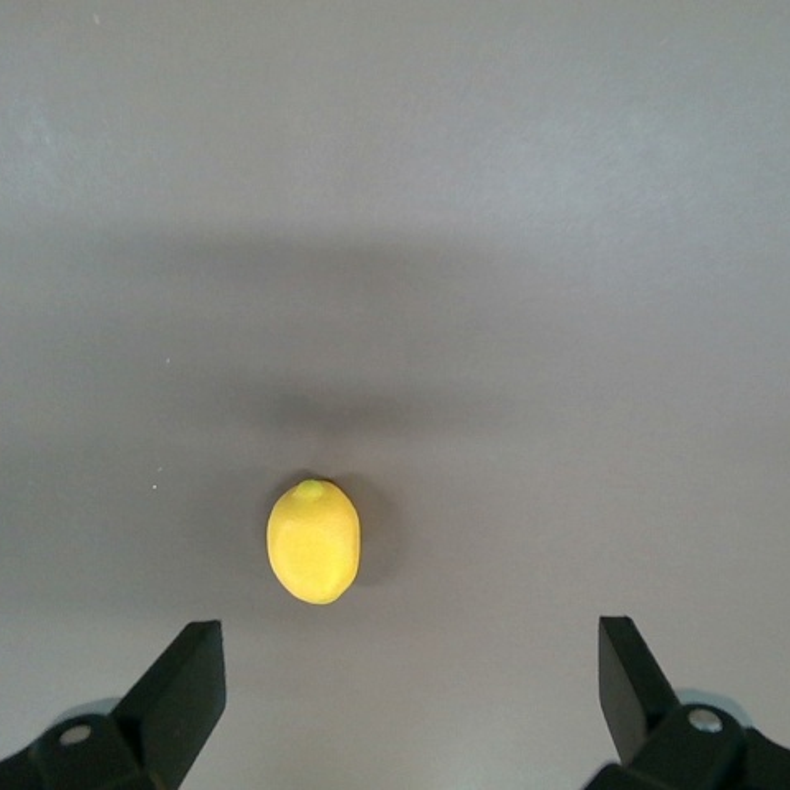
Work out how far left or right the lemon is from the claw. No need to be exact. 0.08 metres to the left
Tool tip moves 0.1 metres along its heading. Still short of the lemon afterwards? Yes
